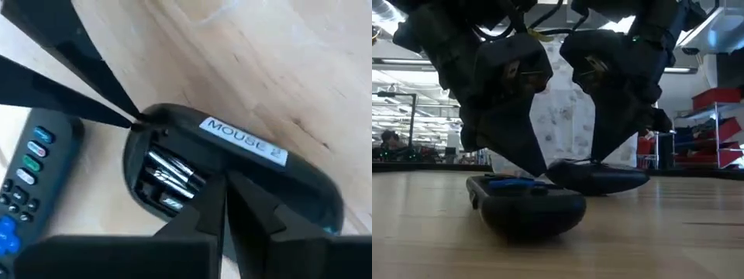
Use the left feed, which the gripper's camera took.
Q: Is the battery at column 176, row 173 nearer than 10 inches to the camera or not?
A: Yep
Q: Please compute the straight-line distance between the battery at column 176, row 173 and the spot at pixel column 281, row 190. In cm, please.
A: 5 centimeters
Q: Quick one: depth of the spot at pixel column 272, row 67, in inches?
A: 5 inches
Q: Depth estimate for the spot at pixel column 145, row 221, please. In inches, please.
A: 6 inches
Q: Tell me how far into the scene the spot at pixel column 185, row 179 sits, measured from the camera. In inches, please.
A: 5 inches
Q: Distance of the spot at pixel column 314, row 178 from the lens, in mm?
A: 104 millimeters
